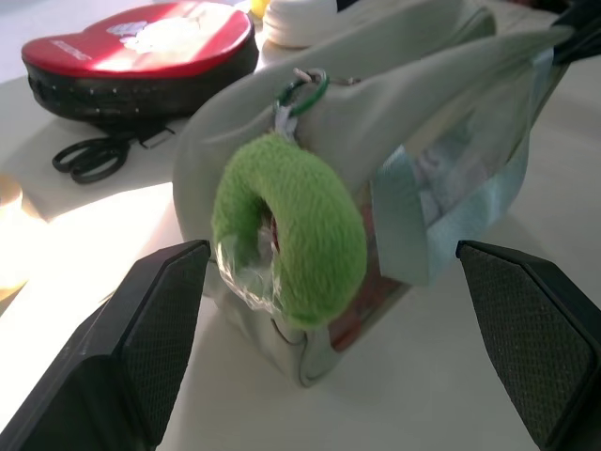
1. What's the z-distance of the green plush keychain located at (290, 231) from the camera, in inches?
3.8 inches
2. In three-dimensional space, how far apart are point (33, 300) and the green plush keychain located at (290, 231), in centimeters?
24.3 centimeters
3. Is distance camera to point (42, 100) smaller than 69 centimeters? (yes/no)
yes
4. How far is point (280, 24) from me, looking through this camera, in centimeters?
48.8 centimeters
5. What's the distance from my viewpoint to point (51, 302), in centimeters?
25.0 centimeters
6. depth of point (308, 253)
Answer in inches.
3.7 inches
